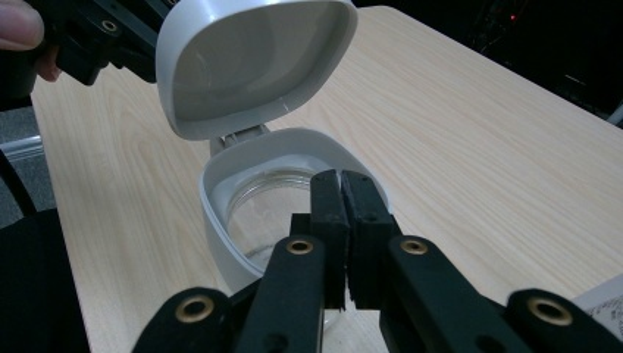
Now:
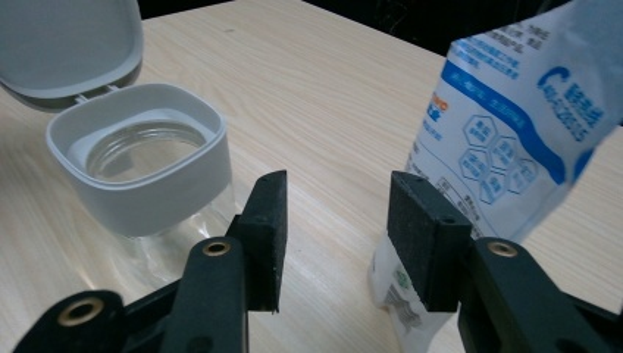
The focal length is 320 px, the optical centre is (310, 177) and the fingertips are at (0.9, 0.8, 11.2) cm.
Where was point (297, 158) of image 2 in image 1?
[410, 210]
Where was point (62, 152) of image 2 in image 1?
[207, 194]
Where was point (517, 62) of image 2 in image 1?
out of view
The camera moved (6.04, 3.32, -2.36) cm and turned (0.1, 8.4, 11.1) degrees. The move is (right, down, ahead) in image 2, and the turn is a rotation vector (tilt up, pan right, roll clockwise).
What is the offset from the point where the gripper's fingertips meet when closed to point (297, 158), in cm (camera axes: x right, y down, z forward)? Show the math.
Match in image 1: (410, 210)
Lens distortion: small
With the camera's turn undone = (410, 210) rotated by (-0.1, -8.4, -11.1) degrees = (365, 195)
Disparity in x = 365 - 297 = 68 px
Pixels from centre = 365 - 310 = 55 px
Depth = (focal length · move right - pixels from centre · move ahead) / disparity = (320 · 6.04 - 55 · (-2.36)) / 68 = (1932.8 - (-129.8)) / 68 = 2062.6 / 68 = 30.3 cm
Right of the camera = (x - centre x) · depth / focal length = (297 - 310) · 30.3 / 320 = -1.2 cm
Down from the camera = (y - centre y) · depth / focal length = (158 - 177) · 30.3 / 320 = -1.8 cm
Offset = (right, down, depth) - fingertips = (-1.2, -1.8, 30.3) - (0.9, 0.8, 11.2) = (-2.1, -2.6, 19.1) cm
If I closed now, would that point be between the fingertips? no
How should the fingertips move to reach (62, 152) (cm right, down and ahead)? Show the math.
Match in image 1: (207, 194)
Lens distortion: small
With the camera's turn undone = (207, 194) rotated by (-0.1, -8.4, -11.1) degrees = (158, 221)
Disparity in x = 158 - 62 = 96 px
Pixels from centre = 158 - 310 = -152 px
Depth = (focal length · move right - pixels from centre · move ahead) / disparity = (320 · 6.04 - (-152) · (-2.36)) / 96 = (1932.8 - 358.72) / 96 = 1574.08 / 96 = 16.4 cm
Right of the camera = (x - centre x) · depth / focal length = (62 - 310) · 16.4 / 320 = -12.7 cm
Down from the camera = (y - centre y) · depth / focal length = (152 - 177) · 16.4 / 320 = -1.3 cm
Offset = (right, down, depth) - fingertips = (-12.7, -1.3, 16.4) - (0.9, 0.8, 11.2) = (-13.6, -2.1, 5.2) cm
If I closed now, would that point be between the fingertips? no
